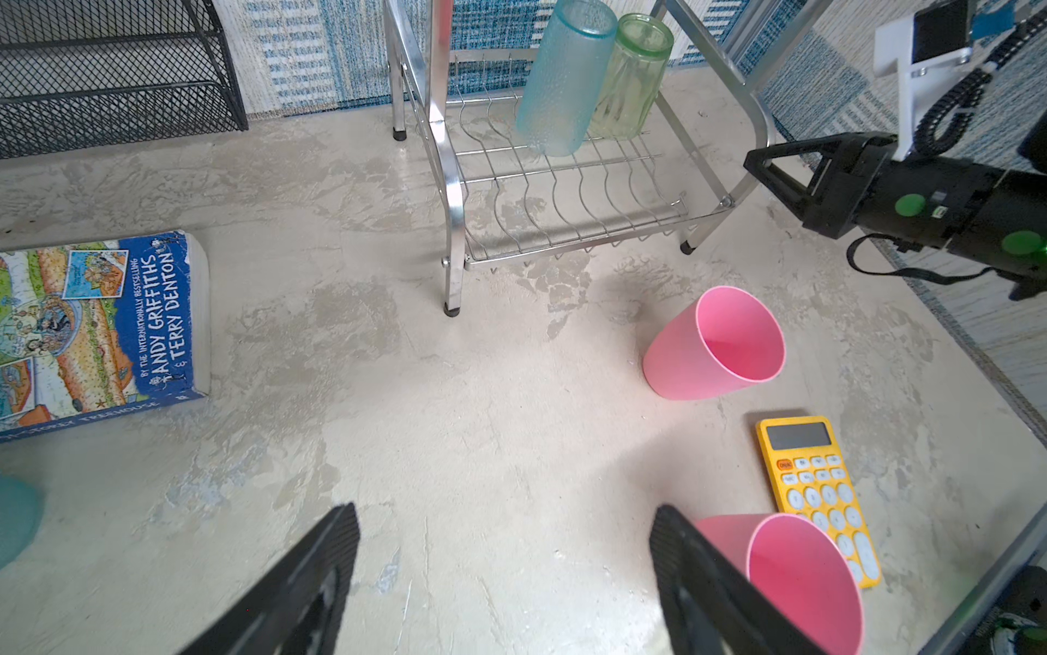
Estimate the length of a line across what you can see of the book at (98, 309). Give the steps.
True size: about 13.4 cm
Endpoints: (90, 243), (111, 417)
Size in pixels = sqrt((111 - 90)^2 + (417 - 243)^2) = 175 px
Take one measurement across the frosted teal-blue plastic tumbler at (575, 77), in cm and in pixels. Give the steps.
True size: about 7.0 cm
Endpoints: (533, 64), (600, 86)
Size in pixels = sqrt((600 - 533)^2 + (86 - 64)^2) = 71 px
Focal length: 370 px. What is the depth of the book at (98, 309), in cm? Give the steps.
Depth = focal length * true size / size in pixels = 370 * 13.4 / 175 = 28.3 cm
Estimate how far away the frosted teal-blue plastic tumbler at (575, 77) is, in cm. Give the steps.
Depth = focal length * true size / size in pixels = 370 * 7.0 / 71 = 36.5 cm
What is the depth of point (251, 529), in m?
0.268
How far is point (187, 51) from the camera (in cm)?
33.4
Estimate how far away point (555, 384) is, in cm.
35.7
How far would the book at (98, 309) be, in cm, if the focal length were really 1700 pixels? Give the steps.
Depth = focal length * true size / size in pixels = 1700 * 13.4 / 175 = 130.2 cm
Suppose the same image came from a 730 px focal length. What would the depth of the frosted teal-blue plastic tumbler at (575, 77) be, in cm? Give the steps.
Depth = focal length * true size / size in pixels = 730 * 7.0 / 71 = 72.0 cm
